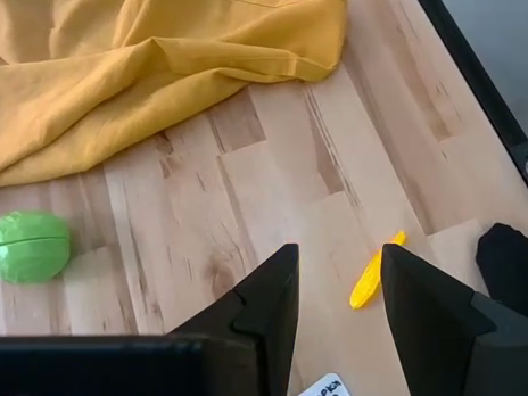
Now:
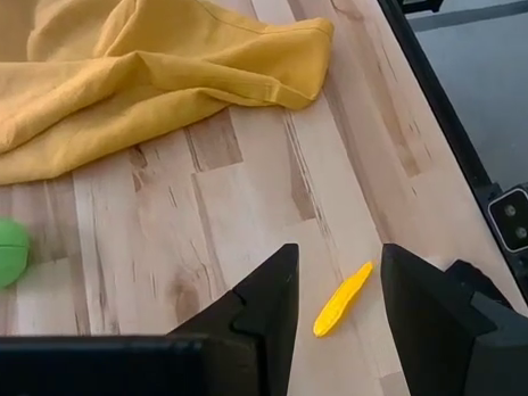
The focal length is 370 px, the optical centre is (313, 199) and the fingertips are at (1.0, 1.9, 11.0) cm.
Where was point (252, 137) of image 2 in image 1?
[273, 113]
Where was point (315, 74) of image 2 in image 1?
[333, 43]
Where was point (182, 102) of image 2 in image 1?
[201, 85]
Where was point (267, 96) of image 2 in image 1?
[285, 70]
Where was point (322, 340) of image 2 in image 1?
[358, 312]
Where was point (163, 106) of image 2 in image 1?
[182, 91]
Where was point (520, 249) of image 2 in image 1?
out of view
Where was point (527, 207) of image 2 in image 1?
out of view
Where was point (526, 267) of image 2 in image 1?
out of view
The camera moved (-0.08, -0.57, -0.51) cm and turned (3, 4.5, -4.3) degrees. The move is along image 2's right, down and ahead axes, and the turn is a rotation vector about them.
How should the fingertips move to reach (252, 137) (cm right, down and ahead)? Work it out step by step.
Same point in image 1: (273, 113)
Lens distortion: small
Without the rotation = (273, 113) rotated by (-3, -4.5, 4.3) degrees = (250, 129)
Disparity in y = 129 − 137 = -8 px, too small to triangulate
Depth by eye ≈ 31.9 cm
Right of the camera = (x − centre x) × depth / focal length = (252 − 313) × 31.9 / 370 = -5.3 cm
Down from the camera = (y − centre y) × depth / focal length = (137 − 199) × 31.9 / 370 = -5.3 cm
Offset = (right, down, depth) − fingertips = (-5.3, -5.3, 31.9) − (1.0, 1.9, 11.0) = (-6.3, -7.2, 20.9) cm
Would closing now pinch that exact spot? no
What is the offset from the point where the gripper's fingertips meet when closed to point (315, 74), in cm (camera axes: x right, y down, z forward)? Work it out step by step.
Same point in image 1: (333, 43)
Lens distortion: small
Without the rotation = (333, 43) rotated by (-3, -4.5, 4.3) degrees = (314, 66)
Disparity in y = 66 − 74 = -8 px, too small to triangulate
Depth by eye ≈ 33.3 cm
Right of the camera = (x − centre x) × depth / focal length = (315 − 313) × 33.3 / 370 = 0.2 cm
Down from the camera = (y − centre y) × depth / focal length = (74 − 199) × 33.3 / 370 = -11.2 cm
Offset = (right, down, depth) − fingertips = (0.2, -11.2, 33.3) − (1.0, 1.9, 11.0) = (-0.8, -13.1, 22.3) cm
Would closing now pinch that exact spot? no
